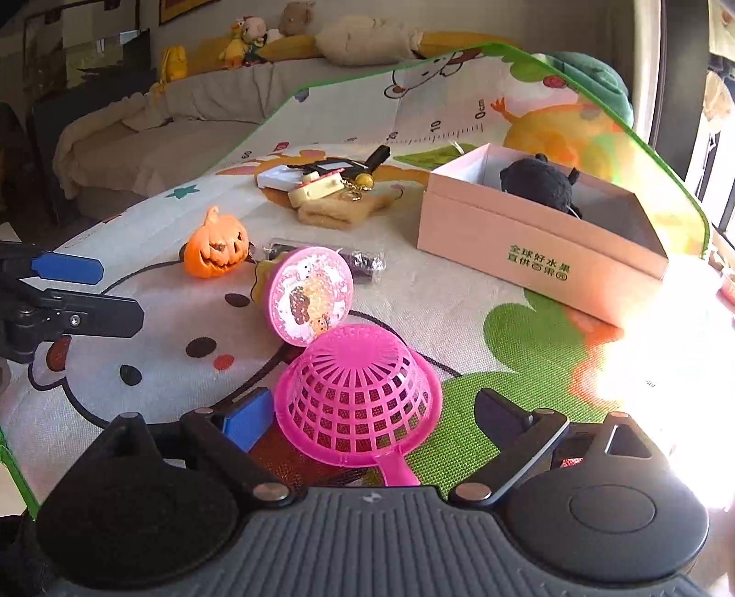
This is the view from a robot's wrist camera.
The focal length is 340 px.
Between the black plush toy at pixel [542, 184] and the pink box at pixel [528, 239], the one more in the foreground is the pink box.
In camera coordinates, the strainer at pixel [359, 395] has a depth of 122 millimeters.
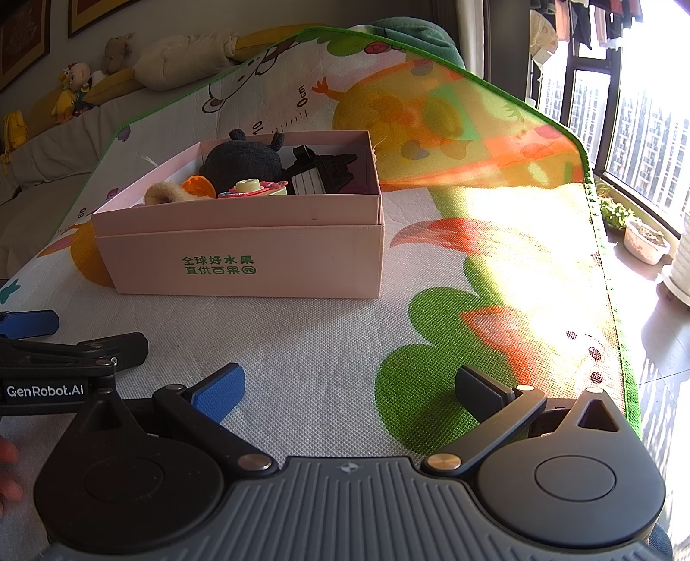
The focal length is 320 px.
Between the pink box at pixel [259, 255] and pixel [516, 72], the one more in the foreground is the pink box at pixel [259, 255].
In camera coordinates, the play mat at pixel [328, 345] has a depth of 171 millimeters.
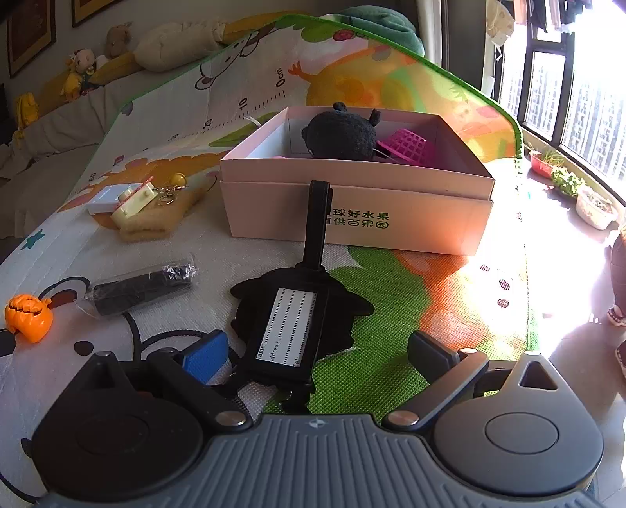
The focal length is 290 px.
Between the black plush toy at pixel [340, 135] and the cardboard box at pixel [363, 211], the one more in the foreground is the cardboard box.
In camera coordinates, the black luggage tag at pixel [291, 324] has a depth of 163 millimeters.
